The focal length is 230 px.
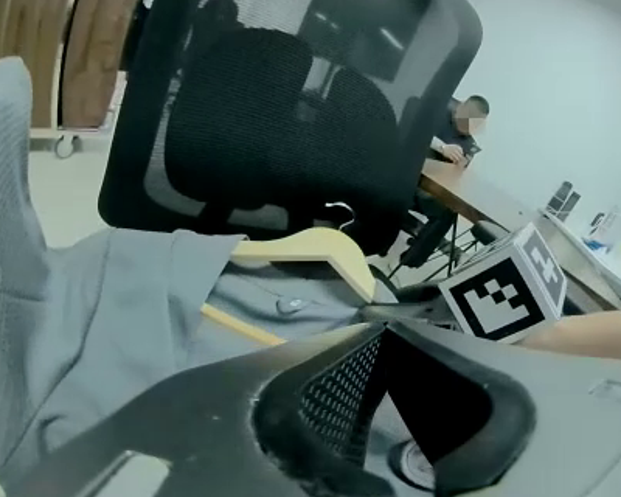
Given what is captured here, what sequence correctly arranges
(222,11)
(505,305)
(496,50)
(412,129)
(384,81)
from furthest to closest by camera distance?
(496,50) > (412,129) > (384,81) > (222,11) > (505,305)

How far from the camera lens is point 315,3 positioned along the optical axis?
195 millimetres

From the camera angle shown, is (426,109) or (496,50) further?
(496,50)

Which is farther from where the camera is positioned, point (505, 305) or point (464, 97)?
point (464, 97)

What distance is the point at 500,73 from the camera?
97.1cm

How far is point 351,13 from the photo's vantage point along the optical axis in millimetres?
206

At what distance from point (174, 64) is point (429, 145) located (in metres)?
0.385

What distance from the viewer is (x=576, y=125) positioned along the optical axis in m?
0.734

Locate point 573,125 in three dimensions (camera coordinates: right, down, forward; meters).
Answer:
(1.661, -0.732, 0.750)

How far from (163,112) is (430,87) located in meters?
0.379

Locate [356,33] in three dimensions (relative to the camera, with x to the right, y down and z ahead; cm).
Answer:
(4.4, -27.9, 22.3)

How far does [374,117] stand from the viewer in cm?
29.2

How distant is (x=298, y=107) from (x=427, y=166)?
1.186 feet

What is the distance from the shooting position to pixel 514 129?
3.438 feet

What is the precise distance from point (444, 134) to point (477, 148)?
0.840 ft

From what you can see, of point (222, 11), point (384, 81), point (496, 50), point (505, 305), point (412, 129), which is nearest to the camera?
point (505, 305)

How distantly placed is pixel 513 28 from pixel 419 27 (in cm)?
178.4

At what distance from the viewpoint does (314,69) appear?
242mm

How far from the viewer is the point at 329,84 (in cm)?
25.6

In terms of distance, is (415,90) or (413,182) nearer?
(415,90)

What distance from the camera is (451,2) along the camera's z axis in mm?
198

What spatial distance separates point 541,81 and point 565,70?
8.26 inches

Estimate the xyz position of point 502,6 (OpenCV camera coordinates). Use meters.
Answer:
(1.295, -1.741, 0.740)
